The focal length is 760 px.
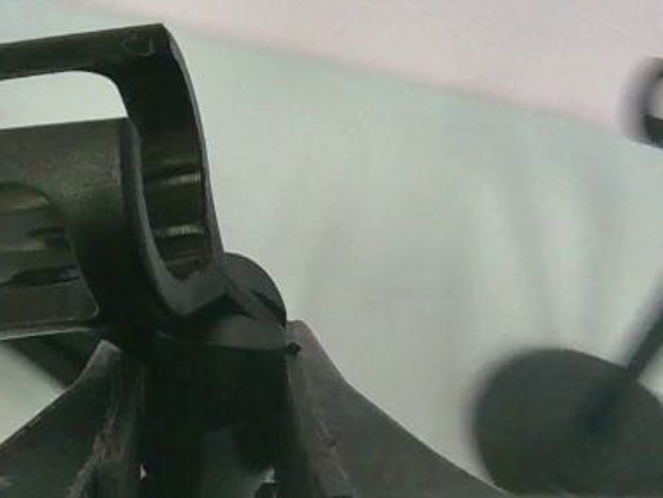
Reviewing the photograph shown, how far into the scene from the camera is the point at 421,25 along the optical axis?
2.031 feet

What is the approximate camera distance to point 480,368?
43.6cm

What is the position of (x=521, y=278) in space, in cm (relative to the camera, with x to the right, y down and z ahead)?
(11.7, 1.9, 49.8)

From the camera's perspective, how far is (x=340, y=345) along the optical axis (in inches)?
16.77

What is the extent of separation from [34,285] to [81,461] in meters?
0.036

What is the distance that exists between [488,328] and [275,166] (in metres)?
0.182

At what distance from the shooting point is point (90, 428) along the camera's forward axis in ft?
0.290

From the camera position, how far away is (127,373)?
0.358 feet

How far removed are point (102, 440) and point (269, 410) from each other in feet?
0.133

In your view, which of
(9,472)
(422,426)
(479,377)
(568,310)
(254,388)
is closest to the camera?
(9,472)

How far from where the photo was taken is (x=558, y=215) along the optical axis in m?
0.557

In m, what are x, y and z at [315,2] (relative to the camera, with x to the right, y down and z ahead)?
(-0.015, -0.199, 0.617)

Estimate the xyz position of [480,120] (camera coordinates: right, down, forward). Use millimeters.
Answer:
(117, -103, 631)

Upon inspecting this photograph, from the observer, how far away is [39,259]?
10.7 cm

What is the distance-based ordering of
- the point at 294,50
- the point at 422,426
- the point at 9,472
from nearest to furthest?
the point at 9,472
the point at 422,426
the point at 294,50

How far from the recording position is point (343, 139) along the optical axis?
1.874ft

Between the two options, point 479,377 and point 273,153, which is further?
point 273,153

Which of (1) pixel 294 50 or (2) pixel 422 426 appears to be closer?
(2) pixel 422 426

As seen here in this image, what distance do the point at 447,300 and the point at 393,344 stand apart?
54mm

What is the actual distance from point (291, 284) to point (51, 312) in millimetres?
350

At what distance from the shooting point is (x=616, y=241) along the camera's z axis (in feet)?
1.797

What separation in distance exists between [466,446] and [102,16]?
46.9 cm

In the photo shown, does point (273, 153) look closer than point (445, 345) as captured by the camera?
No
